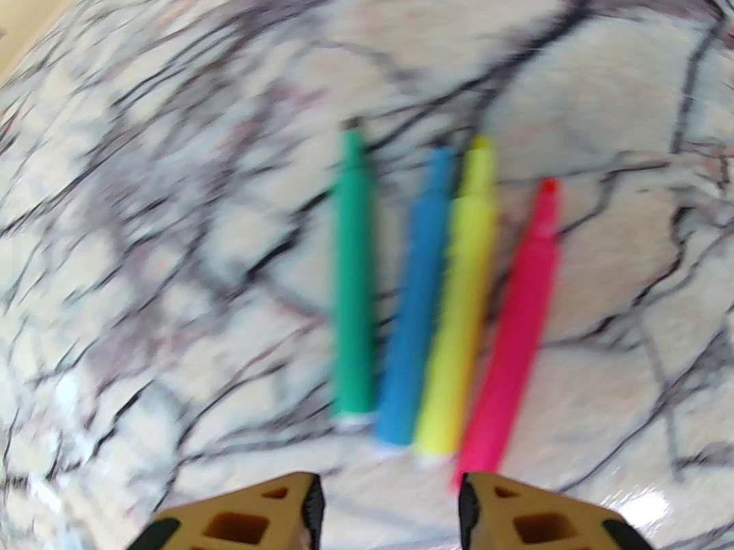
**Question:** If you faced the camera, which of your ears, right or left, would be nearer to the pink pen at <532, 275>?
A: right B: left
**Answer:** B

**Question:** Which of the green pen at <353, 316> or the blue pen at <429, 217> sits with a smaller gap to the image's lower border?
A: the blue pen B: the green pen
**Answer:** B

**Question:** Suppose the camera faces due south. Is the yellow pen at <474, 209> on the west or east side of the green pen at <353, 316>?
A: west B: east
**Answer:** A

**Question:** To put the yellow pen at <474, 209> on the opposite side of the green pen at <353, 316> in the camera's view, should it be moved right or left?
A: left B: right
**Answer:** A

